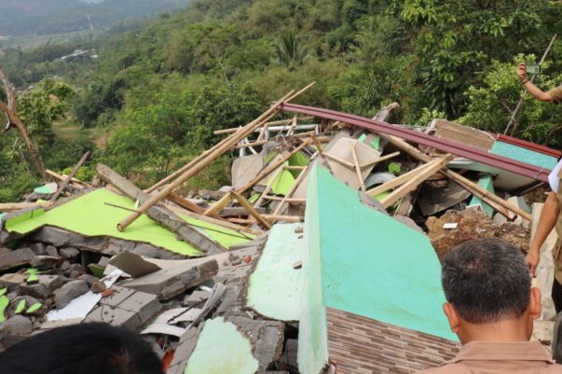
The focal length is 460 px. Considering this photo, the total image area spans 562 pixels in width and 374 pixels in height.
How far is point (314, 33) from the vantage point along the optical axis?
3154 cm

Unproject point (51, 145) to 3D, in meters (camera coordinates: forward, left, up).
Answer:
(26.13, 12.05, 2.15)

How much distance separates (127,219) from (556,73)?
686cm

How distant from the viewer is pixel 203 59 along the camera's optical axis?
29.9 m

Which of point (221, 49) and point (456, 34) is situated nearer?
point (456, 34)

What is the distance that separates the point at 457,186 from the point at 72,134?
3147cm

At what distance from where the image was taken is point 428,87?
912 centimetres

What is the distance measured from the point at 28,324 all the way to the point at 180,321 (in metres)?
1.17

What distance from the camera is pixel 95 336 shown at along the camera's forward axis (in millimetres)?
971

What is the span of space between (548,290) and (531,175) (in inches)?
98.8

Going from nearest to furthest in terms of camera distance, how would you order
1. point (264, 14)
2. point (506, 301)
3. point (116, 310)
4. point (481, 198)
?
point (506, 301) < point (116, 310) < point (481, 198) < point (264, 14)

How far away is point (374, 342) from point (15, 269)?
3.96 meters

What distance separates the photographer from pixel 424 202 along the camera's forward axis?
602 cm

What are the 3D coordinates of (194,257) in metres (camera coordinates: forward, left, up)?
(4.88, 0.87, -0.74)

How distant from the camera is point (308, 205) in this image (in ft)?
11.9

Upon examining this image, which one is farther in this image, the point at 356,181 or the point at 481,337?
the point at 356,181

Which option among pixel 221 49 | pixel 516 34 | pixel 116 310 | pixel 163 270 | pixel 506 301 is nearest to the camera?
pixel 506 301

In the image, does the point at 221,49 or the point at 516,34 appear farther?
the point at 221,49

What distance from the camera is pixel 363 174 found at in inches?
257

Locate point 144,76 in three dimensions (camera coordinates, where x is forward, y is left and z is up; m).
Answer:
(37.32, 10.33, 8.55)

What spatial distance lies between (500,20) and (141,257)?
706cm

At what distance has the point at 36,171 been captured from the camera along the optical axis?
17.7m

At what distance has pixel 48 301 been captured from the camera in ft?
13.2
